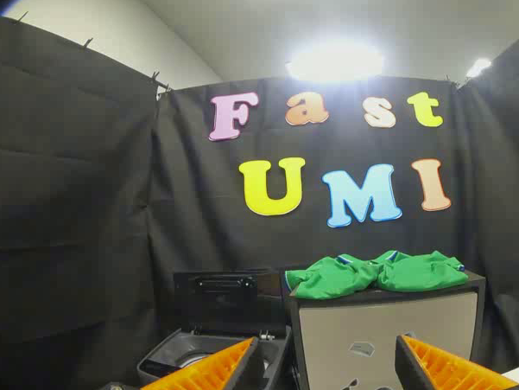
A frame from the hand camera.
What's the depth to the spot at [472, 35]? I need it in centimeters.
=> 190.5 cm
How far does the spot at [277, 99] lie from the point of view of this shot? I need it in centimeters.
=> 150.6 cm
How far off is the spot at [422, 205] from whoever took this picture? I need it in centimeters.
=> 117.4 cm
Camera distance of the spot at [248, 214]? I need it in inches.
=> 53.1 in
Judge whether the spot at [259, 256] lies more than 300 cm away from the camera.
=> no
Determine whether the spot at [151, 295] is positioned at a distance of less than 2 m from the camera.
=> yes
